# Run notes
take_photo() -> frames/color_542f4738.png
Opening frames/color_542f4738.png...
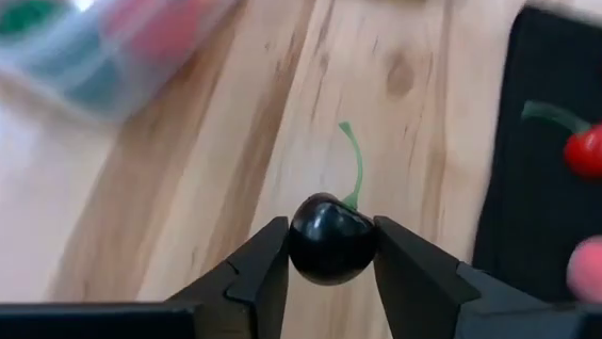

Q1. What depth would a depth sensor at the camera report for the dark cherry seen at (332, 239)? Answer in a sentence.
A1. The z-distance from the camera to the dark cherry seen at (332, 239) is 9.2cm.

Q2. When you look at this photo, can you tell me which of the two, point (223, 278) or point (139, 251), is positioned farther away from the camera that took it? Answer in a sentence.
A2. Of the pair point (223, 278) and point (139, 251), the one farther out is point (139, 251).

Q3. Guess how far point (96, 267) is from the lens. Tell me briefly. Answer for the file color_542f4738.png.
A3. Point (96, 267) lies at roughly 17.1cm from the camera.

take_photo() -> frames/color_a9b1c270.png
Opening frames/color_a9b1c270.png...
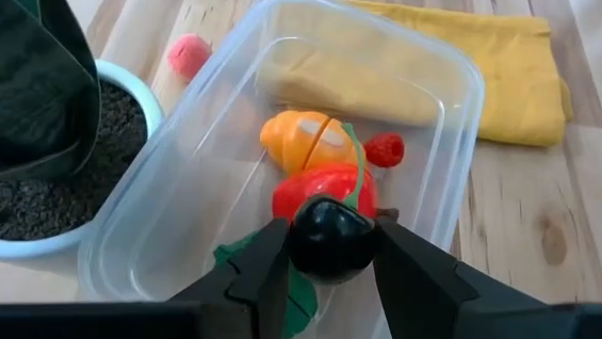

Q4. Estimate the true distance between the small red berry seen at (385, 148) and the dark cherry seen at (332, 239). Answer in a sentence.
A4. In the real scene, the small red berry seen at (385, 148) and the dark cherry seen at (332, 239) are separated by 13.8cm, point to point.

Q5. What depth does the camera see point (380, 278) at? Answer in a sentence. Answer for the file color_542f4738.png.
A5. Relative to the camera, point (380, 278) sits at a depth of 9.5cm.

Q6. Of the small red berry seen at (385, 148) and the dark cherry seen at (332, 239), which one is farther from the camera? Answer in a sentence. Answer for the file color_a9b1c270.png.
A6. When the dark cherry seen at (332, 239) and the small red berry seen at (385, 148) are compared by camera distance, the farther is the small red berry.

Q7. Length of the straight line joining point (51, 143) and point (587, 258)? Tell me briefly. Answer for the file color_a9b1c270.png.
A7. The real-world distance between point (51, 143) and point (587, 258) is approximately 30.1cm.

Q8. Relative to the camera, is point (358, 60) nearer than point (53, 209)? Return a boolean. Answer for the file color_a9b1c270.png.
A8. False

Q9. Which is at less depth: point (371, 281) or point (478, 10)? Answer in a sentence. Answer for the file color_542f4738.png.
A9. Of point (371, 281) and point (478, 10), nearest the camera position is point (371, 281).

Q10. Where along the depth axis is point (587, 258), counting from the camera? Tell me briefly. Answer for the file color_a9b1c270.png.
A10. From the lens, point (587, 258) is about 22.4cm away.

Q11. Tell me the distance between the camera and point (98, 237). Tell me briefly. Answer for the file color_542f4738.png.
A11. The camera sees point (98, 237) at a depth of 17.7cm.

